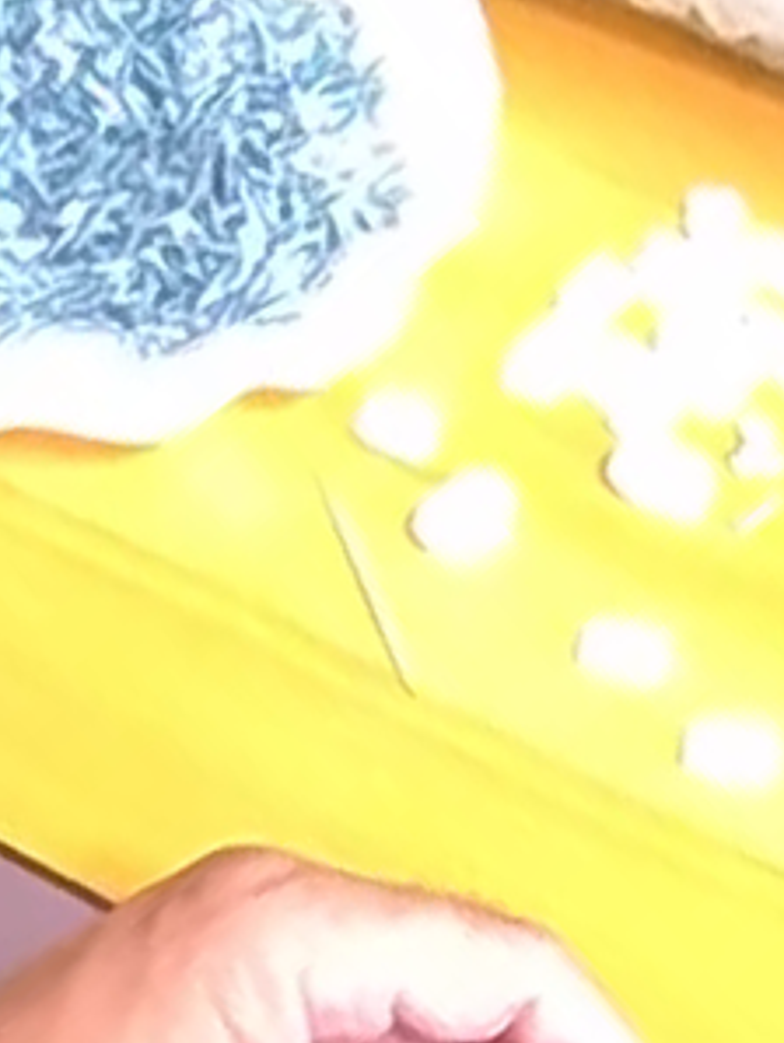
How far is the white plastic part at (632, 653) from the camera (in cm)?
45.5
